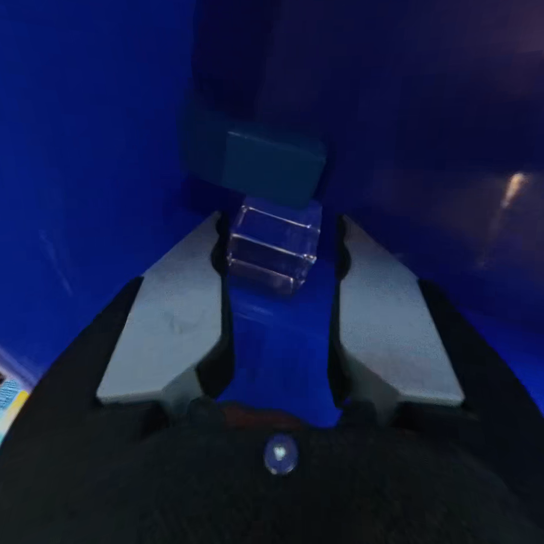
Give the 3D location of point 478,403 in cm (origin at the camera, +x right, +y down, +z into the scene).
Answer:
(4.2, 2.6, 6.2)

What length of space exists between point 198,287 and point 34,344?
0.058 metres

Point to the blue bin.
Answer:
(79, 76)

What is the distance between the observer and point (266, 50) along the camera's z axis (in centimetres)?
10.0

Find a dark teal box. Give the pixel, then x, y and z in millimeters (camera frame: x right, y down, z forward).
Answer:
(266, 170), at (-2, -42, 119)

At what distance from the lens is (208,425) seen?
6.0cm

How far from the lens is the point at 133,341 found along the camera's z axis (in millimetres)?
76

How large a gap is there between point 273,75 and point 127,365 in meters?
0.105

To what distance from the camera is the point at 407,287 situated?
88 mm

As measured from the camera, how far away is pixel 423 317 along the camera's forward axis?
0.259 feet

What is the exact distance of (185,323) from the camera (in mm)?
80

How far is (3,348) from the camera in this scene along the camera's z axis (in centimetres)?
9.1

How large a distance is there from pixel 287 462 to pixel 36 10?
0.318ft

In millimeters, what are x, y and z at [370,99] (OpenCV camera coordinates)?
(37, -65, 105)

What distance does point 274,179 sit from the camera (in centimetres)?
12.1

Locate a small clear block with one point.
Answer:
(272, 252)

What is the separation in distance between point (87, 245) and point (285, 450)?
89 millimetres
